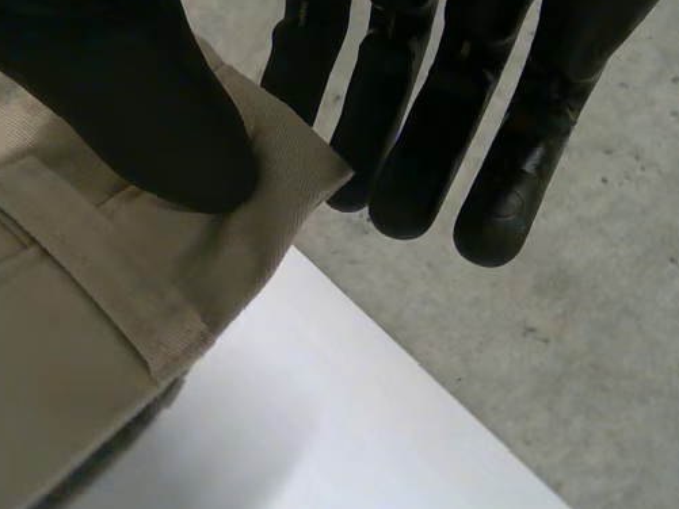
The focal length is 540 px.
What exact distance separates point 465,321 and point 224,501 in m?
0.384

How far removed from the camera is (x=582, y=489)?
55.5cm

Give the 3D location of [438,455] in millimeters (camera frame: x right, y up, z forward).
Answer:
(77, -158, 421)

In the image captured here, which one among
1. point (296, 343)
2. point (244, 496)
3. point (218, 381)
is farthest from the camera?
point (296, 343)

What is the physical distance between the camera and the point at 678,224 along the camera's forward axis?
0.505 meters

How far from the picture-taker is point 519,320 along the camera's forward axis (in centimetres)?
55.2

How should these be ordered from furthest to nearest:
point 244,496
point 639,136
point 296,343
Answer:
point 639,136 → point 296,343 → point 244,496

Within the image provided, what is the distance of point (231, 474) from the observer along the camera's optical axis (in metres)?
0.244

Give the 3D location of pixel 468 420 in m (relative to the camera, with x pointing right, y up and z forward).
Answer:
(0.130, -0.168, 0.543)

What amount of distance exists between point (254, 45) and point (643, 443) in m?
0.581

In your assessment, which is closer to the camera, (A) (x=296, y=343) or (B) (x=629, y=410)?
(A) (x=296, y=343)

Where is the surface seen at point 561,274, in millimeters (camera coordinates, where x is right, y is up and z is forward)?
(221, -20, 536)

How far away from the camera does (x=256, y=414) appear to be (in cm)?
29.5

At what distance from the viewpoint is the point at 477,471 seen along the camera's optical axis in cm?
45.0

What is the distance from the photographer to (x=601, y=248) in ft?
1.721

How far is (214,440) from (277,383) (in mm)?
86

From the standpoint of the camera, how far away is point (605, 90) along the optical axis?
1.666 ft

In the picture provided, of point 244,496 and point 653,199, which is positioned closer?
point 244,496

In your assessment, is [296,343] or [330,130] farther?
[330,130]

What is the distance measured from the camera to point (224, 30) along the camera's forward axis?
1.952 ft

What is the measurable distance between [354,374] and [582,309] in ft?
0.835

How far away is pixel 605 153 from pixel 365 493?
394 mm

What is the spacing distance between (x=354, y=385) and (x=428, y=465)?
0.079m
